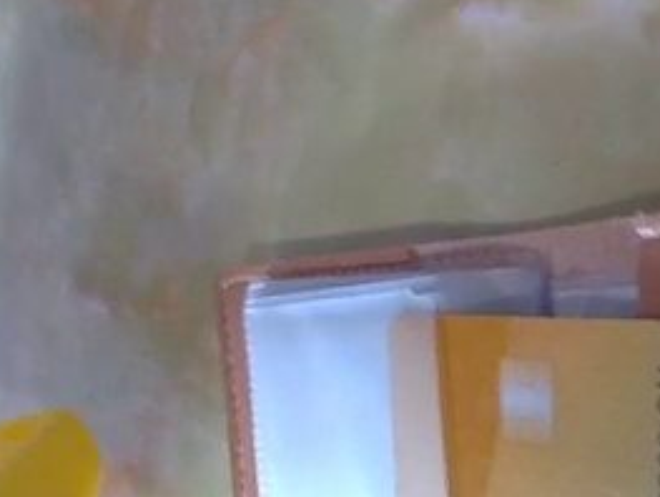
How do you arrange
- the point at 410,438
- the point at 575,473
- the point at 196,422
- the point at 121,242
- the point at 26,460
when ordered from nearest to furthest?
the point at 575,473
the point at 410,438
the point at 26,460
the point at 196,422
the point at 121,242

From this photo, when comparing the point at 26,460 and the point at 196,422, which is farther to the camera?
the point at 196,422

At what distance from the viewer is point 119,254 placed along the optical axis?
24.9 centimetres

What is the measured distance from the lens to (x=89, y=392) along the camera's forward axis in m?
0.27

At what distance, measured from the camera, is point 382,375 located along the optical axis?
145 millimetres

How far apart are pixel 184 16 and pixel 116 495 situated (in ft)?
0.40

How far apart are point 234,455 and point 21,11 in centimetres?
16.8

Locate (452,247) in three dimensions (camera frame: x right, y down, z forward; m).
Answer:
(0.019, 0.000, 0.147)

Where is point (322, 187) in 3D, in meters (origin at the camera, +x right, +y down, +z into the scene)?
(-0.001, -0.011, 0.176)

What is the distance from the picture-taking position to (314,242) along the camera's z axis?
0.18m

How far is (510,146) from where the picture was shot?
0.14m

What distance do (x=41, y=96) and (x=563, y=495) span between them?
0.21 metres

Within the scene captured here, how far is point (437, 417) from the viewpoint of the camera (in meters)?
0.14

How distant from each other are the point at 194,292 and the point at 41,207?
95 millimetres

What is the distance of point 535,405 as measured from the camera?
12.3 centimetres

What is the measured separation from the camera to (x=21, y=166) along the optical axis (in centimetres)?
30.5

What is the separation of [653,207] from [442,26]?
0.05 meters

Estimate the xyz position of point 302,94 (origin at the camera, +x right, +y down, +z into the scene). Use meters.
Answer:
(-0.005, -0.027, 0.180)

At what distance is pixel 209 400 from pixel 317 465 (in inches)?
2.26

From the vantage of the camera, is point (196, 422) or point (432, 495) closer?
point (432, 495)

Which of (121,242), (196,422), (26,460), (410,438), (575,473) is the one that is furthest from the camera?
(121,242)

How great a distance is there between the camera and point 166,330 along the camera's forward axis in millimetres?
227

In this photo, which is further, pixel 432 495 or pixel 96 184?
pixel 96 184
